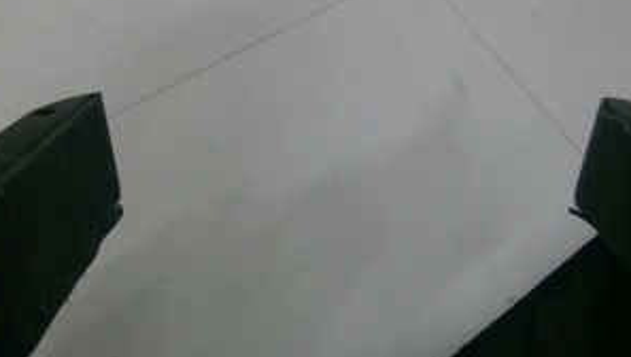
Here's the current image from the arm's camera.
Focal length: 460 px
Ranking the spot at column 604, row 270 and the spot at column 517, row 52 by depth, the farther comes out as the spot at column 517, row 52.
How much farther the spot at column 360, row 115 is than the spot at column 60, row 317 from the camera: 1.1 in.
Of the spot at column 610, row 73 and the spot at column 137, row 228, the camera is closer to the spot at column 137, row 228.
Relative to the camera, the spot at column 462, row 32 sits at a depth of 6.1 in.
